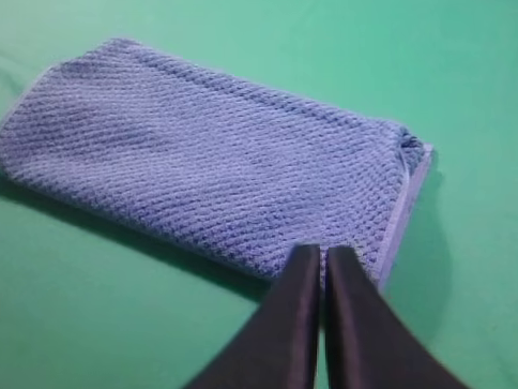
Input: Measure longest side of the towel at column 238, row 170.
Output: 0.391 meters.
